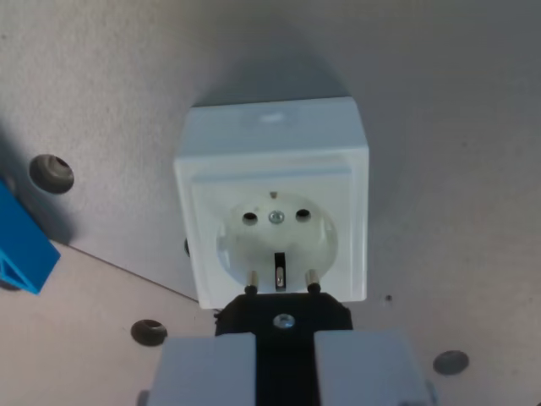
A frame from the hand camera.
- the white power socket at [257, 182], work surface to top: 2.0 inches
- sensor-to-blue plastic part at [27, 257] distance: 8.1 inches
